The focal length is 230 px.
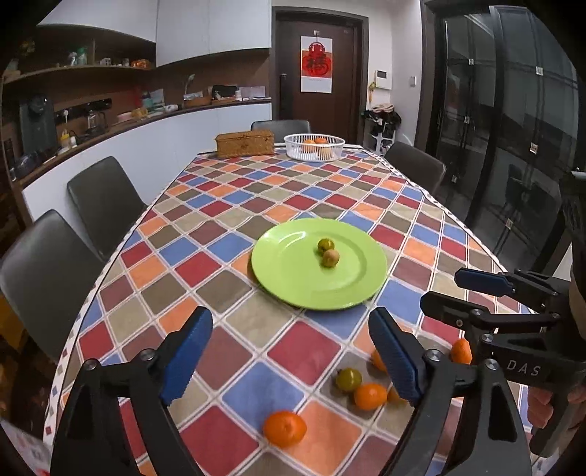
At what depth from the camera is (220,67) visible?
1527mm

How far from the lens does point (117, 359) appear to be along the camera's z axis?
0.213 metres

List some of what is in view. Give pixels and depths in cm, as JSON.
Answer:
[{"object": "green plate", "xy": [293, 271], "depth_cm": 35.2}]

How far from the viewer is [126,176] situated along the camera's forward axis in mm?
878

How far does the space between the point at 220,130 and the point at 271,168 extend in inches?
51.96

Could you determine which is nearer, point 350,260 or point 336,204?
point 350,260

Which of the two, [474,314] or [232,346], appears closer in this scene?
[474,314]

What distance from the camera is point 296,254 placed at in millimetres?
385

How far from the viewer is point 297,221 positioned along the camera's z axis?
44.1 centimetres

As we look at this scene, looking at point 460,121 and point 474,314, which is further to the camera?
point 460,121

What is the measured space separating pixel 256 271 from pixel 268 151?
29.50 inches

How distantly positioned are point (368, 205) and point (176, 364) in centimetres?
56.0

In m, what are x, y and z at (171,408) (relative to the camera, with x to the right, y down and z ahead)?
(-0.134, 0.180, 0.179)

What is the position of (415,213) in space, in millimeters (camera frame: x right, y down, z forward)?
(330, -94, 527)

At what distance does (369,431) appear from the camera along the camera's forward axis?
0.544 ft

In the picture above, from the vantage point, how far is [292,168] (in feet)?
2.515

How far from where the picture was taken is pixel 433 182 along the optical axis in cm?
62.9

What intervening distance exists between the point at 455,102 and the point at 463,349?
1.901 meters
